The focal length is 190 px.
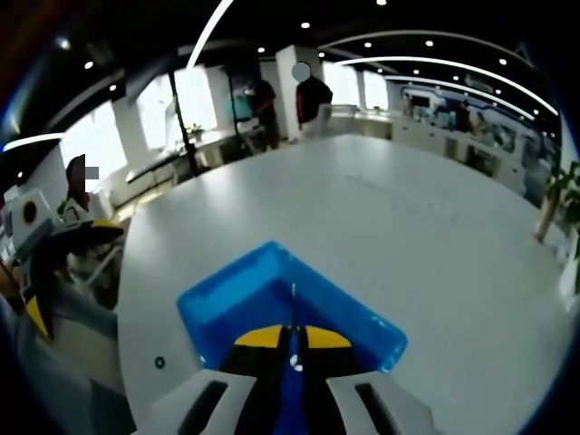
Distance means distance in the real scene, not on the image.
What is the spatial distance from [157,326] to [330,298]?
0.219m

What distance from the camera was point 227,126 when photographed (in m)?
3.530

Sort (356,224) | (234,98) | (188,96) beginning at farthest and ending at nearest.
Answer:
(188,96) → (234,98) → (356,224)

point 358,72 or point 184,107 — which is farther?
point 358,72

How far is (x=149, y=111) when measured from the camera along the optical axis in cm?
244.2

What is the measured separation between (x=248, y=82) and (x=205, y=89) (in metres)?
2.508

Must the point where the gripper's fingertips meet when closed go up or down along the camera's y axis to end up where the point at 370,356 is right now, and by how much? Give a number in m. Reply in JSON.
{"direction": "down", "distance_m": 0.050}

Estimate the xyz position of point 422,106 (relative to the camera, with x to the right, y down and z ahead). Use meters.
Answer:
(2.987, -2.855, 2.939)

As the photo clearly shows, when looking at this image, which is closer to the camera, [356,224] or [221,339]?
[221,339]

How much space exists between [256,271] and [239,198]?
11.01 inches

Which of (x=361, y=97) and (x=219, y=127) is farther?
(x=361, y=97)

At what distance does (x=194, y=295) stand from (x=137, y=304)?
6.25 inches

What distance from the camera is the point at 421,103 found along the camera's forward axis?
2913 millimetres

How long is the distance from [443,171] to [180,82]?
441.6 cm

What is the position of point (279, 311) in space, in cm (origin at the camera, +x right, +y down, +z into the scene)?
(-1.4, 8.6, 19.5)

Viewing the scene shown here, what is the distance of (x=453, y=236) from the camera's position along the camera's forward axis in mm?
248

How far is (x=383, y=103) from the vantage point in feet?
14.921

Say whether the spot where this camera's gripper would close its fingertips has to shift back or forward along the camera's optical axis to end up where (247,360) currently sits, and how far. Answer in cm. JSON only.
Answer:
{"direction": "back", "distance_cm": 6.2}

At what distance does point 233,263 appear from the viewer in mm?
192

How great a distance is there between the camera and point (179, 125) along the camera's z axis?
0.700 metres

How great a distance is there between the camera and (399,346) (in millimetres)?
102

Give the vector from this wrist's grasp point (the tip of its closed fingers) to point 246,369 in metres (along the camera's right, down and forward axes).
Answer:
(-0.021, -0.010, -0.068)

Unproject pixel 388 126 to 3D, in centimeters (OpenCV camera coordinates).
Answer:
(145.0, -158.1, 232.9)

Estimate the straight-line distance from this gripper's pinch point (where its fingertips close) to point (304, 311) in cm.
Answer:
6.8

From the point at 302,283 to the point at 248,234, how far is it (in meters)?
0.163

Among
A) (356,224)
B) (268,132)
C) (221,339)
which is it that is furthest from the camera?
(268,132)

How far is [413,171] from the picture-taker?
48.7 cm
